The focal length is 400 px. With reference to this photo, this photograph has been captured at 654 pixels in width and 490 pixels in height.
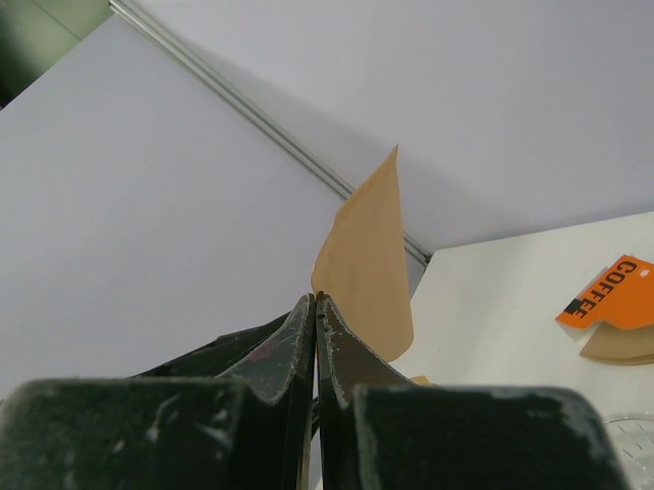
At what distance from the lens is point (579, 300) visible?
0.54 m

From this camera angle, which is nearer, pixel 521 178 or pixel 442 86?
pixel 442 86

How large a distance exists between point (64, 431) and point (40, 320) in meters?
0.87

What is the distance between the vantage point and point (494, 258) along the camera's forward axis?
838mm

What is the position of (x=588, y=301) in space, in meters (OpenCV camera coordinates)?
(0.348, 0.071, 0.528)

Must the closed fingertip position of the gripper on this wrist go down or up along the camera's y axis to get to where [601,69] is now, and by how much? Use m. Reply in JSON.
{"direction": "up", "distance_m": 0.241}

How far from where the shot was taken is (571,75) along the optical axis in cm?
51.4

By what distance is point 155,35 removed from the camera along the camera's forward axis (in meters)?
0.87

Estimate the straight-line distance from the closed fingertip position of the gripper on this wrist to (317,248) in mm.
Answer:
841

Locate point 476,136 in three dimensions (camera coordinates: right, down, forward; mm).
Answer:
(255, -191, 678)

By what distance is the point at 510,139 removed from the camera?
2.116ft

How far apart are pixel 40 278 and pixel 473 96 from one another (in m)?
0.82

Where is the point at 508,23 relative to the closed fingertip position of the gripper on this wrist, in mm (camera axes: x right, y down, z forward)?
(235, -306, 355)

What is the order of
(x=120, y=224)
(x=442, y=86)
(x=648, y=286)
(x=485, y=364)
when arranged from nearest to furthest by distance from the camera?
(x=648, y=286) → (x=442, y=86) → (x=485, y=364) → (x=120, y=224)

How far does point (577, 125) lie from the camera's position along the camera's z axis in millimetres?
565

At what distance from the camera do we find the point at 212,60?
35.43 inches

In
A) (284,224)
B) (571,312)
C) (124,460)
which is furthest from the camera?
(284,224)

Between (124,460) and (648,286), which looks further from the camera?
(648,286)

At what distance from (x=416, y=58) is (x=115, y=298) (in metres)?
0.70

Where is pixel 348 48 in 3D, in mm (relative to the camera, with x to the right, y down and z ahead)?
(37, -337, 670)

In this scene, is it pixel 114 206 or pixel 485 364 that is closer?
pixel 485 364

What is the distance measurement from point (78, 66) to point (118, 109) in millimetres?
110

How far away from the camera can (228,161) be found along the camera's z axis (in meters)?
0.92

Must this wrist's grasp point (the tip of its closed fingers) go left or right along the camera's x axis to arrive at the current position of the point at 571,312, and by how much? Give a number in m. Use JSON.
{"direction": "right", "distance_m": 0.334}

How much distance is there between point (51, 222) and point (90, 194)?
0.283 feet

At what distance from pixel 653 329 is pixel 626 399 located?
92 millimetres

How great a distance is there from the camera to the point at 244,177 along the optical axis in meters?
0.93
